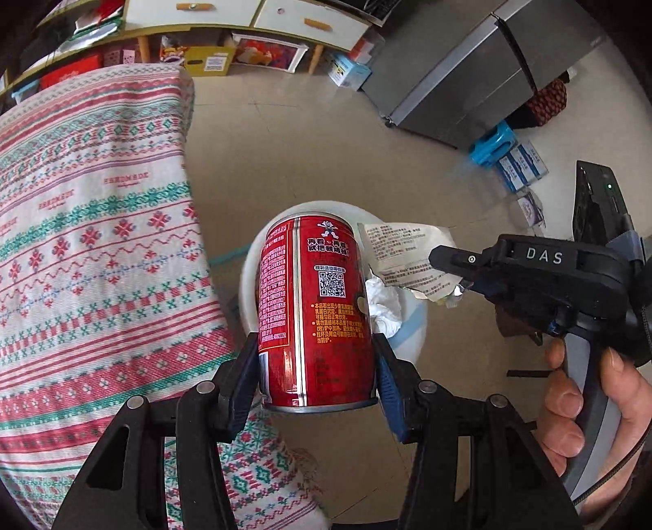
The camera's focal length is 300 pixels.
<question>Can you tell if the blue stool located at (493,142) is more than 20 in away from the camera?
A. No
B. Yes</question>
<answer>B.</answer>
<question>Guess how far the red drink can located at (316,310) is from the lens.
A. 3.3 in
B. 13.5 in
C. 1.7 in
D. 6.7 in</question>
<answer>A.</answer>
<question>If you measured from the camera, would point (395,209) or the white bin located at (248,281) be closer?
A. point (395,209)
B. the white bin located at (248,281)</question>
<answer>B.</answer>
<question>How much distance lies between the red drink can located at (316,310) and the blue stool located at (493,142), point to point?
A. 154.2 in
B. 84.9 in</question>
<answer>B.</answer>
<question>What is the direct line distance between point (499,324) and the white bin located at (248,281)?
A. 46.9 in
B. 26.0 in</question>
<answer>A.</answer>
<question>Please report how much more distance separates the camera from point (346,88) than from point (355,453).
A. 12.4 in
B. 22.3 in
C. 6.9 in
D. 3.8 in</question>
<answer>B.</answer>
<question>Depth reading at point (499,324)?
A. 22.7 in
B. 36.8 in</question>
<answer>B.</answer>
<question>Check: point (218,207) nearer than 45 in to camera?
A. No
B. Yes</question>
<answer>B.</answer>
